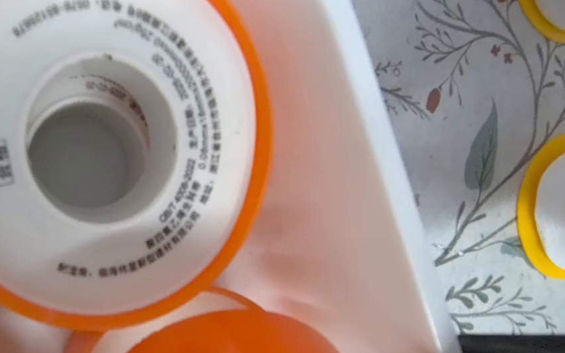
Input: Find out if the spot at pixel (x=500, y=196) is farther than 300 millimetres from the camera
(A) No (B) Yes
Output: (A)
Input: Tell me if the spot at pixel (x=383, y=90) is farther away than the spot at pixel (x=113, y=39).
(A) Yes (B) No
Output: (A)
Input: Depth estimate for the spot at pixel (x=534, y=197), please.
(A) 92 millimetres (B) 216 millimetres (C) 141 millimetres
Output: (B)
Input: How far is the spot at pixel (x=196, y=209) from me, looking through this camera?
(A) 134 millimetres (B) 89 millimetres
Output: (B)
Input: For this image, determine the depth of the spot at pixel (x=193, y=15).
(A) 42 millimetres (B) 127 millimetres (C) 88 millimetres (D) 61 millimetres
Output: (C)
